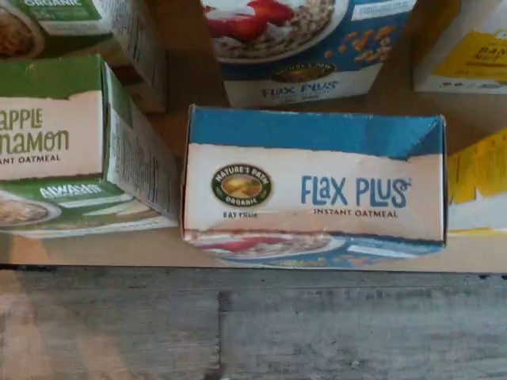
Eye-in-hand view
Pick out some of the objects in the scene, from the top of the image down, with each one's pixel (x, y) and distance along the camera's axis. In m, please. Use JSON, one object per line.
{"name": "green oatmeal box", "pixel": [123, 32], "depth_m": 0.316}
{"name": "yellow oatmeal box", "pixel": [461, 47], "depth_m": 0.346}
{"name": "blue oatmeal box", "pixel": [268, 52], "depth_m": 0.326}
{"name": "green oatmeal box", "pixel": [78, 156], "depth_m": 0.229}
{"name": "yellow oatmeal box", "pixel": [478, 173], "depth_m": 0.311}
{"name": "blue oatmeal box", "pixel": [263, 188], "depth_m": 0.232}

